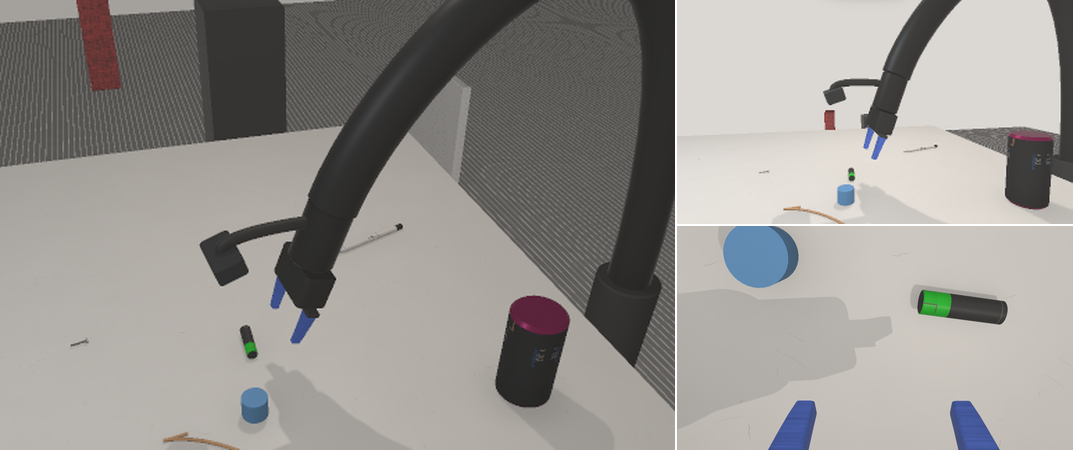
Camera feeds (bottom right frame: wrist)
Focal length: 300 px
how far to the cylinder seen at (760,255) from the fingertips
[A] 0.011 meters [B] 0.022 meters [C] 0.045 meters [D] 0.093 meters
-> [D]
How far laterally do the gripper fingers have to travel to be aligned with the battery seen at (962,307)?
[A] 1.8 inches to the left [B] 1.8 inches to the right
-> [B]
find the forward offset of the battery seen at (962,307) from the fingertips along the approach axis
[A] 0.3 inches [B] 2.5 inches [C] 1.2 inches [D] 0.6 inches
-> [B]
